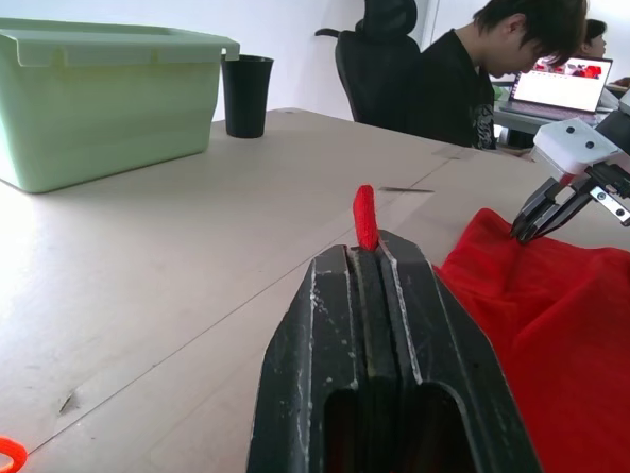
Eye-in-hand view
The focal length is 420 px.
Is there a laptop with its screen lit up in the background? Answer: Yes, an open laptop with a bright screen is in the background.
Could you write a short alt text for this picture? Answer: A black gripper pinches a bit of red material above a pale table while another gripper touches a red cloth.
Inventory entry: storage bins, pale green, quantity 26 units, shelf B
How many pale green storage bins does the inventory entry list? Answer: The entry lists 26 units.
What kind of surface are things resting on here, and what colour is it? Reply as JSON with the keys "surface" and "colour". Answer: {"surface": "tabletop", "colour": "pale beige"}
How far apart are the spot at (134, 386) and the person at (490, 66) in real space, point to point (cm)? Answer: 103.5 centimeters
